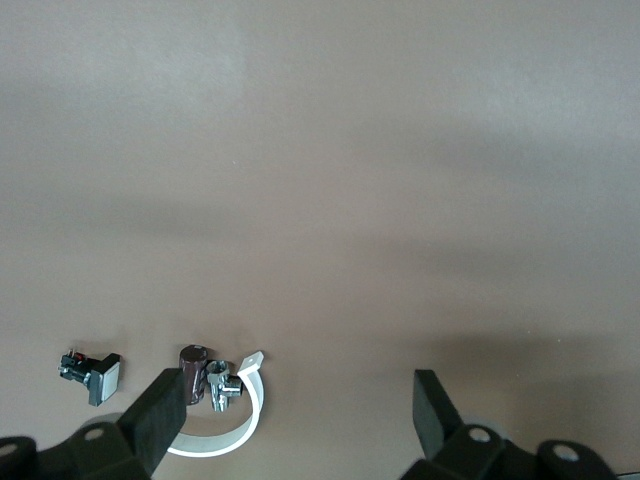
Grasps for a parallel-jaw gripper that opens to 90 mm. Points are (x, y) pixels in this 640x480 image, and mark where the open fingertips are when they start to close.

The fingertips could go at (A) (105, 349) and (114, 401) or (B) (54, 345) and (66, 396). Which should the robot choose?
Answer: A

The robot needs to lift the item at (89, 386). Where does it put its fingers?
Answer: [[97, 345], [107, 404]]

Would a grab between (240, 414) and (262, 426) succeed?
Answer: Yes

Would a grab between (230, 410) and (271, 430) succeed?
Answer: Yes

